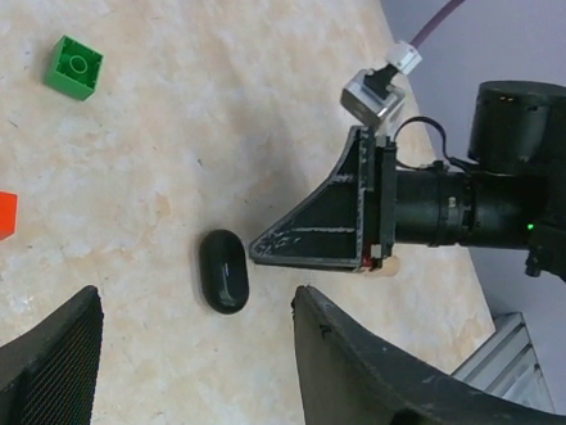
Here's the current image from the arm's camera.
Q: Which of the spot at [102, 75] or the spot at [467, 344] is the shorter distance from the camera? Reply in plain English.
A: The spot at [102, 75] sits closer.
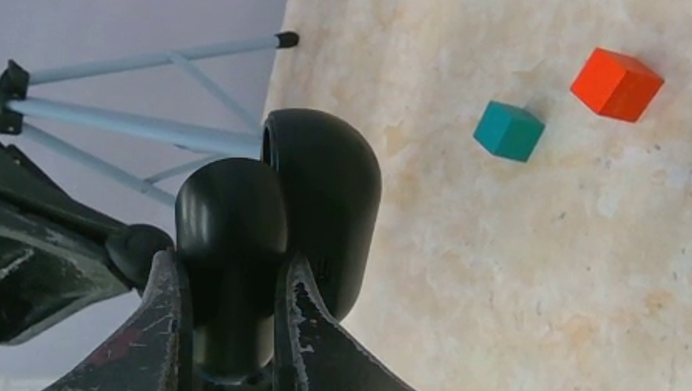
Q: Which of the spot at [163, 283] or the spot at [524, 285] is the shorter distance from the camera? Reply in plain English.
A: The spot at [163, 283] sits closer.
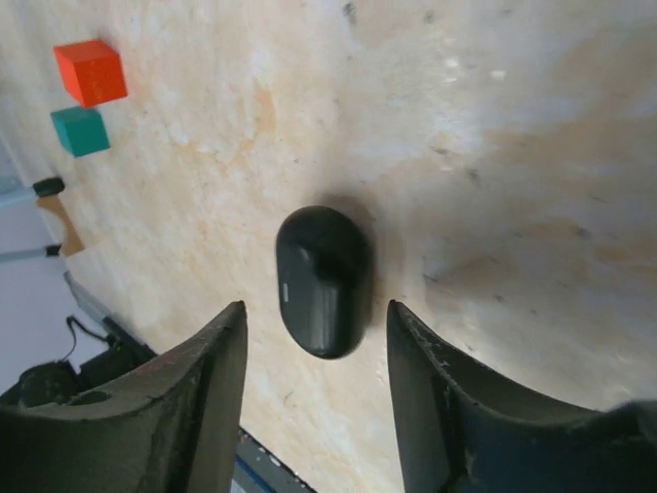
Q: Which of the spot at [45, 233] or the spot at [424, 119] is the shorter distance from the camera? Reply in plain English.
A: The spot at [424, 119] sits closer.
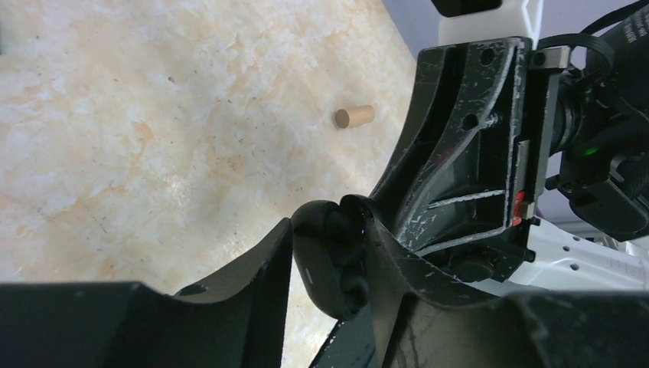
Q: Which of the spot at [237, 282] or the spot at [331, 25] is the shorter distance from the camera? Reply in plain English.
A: The spot at [237, 282] sits closer.
